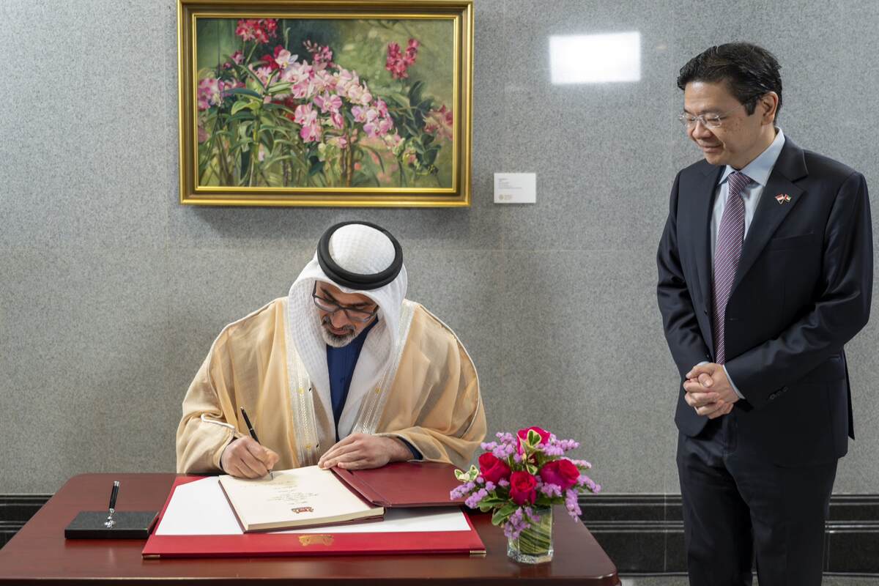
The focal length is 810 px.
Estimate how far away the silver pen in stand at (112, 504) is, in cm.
174.9
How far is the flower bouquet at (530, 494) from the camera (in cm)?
155.0
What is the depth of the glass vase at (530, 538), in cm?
155.7
